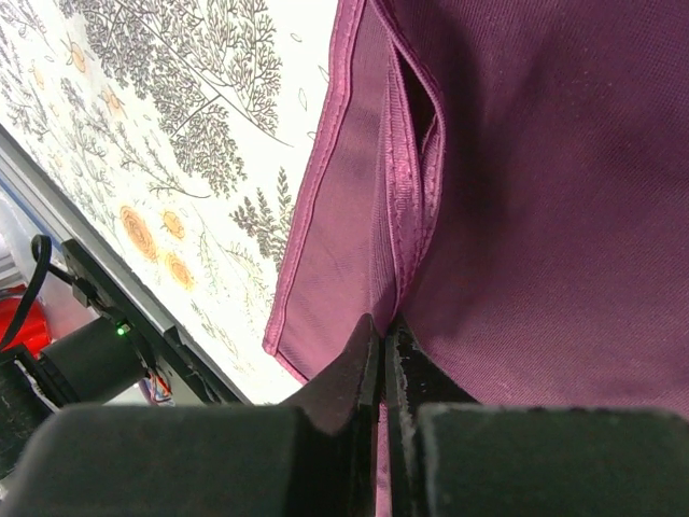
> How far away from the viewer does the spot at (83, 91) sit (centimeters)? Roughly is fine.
26 cm
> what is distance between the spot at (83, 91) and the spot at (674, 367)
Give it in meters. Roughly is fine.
0.29 m
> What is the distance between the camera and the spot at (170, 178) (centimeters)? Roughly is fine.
24 cm
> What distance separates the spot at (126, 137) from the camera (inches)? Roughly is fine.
10 in
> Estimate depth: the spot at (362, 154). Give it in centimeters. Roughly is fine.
14 cm
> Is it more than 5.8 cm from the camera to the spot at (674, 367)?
yes
